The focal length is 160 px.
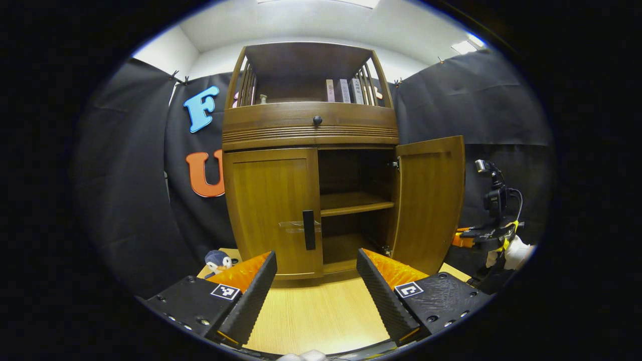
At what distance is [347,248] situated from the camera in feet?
2.27

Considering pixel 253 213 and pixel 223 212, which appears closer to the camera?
pixel 253 213

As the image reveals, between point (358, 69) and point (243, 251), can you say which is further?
point (358, 69)

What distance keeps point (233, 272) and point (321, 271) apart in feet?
1.64

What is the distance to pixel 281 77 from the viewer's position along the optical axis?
66.4cm

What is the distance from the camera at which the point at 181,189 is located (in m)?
0.70

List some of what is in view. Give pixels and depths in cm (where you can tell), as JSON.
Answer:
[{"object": "shoe cabinet", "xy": [271, 200], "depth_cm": 42.5}, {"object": "desk", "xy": [321, 316]}]

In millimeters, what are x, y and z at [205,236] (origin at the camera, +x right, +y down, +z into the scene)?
(-710, 385, 777)

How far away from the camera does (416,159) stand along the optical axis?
1.240 feet

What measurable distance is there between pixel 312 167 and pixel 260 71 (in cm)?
67.2

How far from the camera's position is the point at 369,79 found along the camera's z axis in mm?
543

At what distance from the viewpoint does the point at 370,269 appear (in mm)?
105

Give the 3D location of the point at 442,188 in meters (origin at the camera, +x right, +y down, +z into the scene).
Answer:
(0.291, 0.015, 0.295)

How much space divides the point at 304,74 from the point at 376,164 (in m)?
0.64

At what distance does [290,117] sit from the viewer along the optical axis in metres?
0.41

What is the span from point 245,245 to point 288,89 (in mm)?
843

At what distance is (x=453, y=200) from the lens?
10.42 inches

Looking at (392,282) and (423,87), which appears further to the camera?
(423,87)
